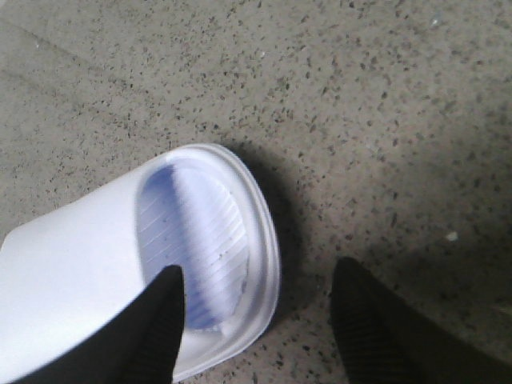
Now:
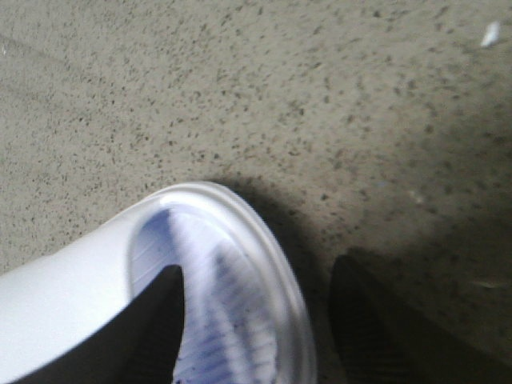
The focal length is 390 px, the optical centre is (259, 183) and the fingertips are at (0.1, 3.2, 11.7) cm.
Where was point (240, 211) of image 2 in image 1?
[234, 165]
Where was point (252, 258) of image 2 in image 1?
[240, 202]
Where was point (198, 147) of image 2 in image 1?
[201, 120]
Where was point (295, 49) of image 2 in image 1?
[285, 35]
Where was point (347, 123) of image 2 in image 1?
[322, 94]
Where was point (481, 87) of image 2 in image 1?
[425, 60]
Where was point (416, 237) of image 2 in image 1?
[368, 180]
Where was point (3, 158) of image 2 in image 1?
[31, 138]
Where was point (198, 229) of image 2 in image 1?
[197, 180]
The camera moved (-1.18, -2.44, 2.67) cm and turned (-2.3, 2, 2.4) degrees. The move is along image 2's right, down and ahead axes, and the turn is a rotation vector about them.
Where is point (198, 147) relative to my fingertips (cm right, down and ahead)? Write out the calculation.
Match in image 1: (201, 120)
Lens distortion: small
Without the rotation = (201, 120) rotated by (2.3, -2, -2.4) degrees = (184, 106)
Parallax in y = 106 − 147 = -41 px
Pixels from centre = 106 − 183 = -77 px
Depth = (focal length × move down − pixels from centre × move ahead) ÷ parallax = (390 × (-2.44) − (-77) × 2.67) ÷ (-41) = (-951.6 − (-205.59)) ÷ (-41) = -746.01 ÷ (-41) = 18.2 cm
Right of the camera = (x − centre x) × depth ÷ focal length = (198 − 259) × 18.2 ÷ 390 = -2.8 cm
Down from the camera = (y − centre y) × depth ÷ focal length = (147 − 183) × 18.2 ÷ 390 = -1.7 cm
From the fingertips = (right, down, depth) − fingertips = (-2.8, -1.7, 18.2) − (0.1, 3.2, 11.7) = (-2.9, -4.9, 6.5) cm
Between the fingers? no
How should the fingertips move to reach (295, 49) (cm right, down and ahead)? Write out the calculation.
Match in image 1: (285, 35)
Lens distortion: small
Without the rotation = (285, 35) rotated by (2.3, -2, -2.4) degrees = (265, 16)
Parallax in y = 16 − 49 = -33 px
Pixels from centre = 16 − 183 = -167 px
Depth = (focal length × move down − pixels from centre × move ahead) ÷ parallax = (390 × (-2.44) − (-167) × 2.67) ÷ (-33) = (-951.6 − (-445.89)) ÷ (-33) = -505.71 ÷ (-33) = 15.3 cm
Right of the camera = (x − centre x) × depth ÷ focal length = (295 − 259) × 15.3 ÷ 390 = 1.4 cm
Down from the camera = (y − centre y) × depth ÷ focal length = (49 − 183) × 15.3 ÷ 390 = -5.3 cm
From the fingertips = (right, down, depth) − fingertips = (1.4, -5.3, 15.3) − (0.1, 3.2, 11.7) = (1.3, -8.5, 3.6) cm
Between the fingers? no
